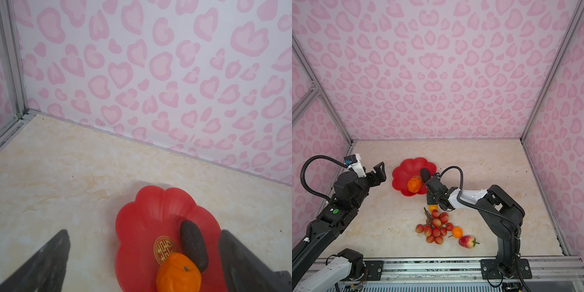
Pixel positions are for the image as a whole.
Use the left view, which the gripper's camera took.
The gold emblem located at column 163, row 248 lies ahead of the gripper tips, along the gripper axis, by 16.3 cm.
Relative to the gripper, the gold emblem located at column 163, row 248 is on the right.
